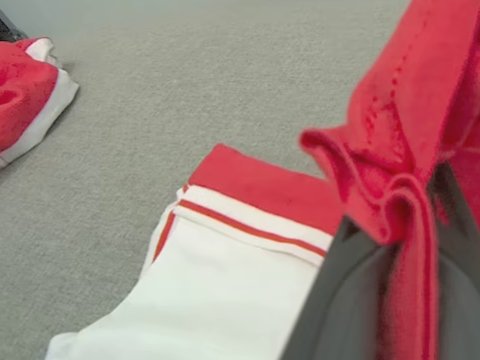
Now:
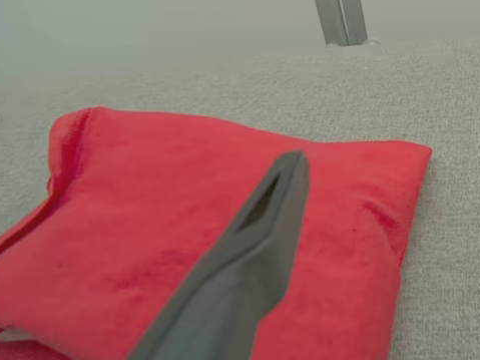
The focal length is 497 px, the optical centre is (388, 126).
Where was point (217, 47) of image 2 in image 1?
out of view
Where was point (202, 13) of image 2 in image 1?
out of view
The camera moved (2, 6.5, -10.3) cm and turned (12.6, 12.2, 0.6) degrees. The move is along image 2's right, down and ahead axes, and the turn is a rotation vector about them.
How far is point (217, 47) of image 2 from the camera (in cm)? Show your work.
Same point in image 1: out of view, so can't triangulate
Depth: about 86.4 cm
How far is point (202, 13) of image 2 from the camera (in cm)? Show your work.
Same point in image 1: out of view, so can't triangulate
Depth: about 83.7 cm
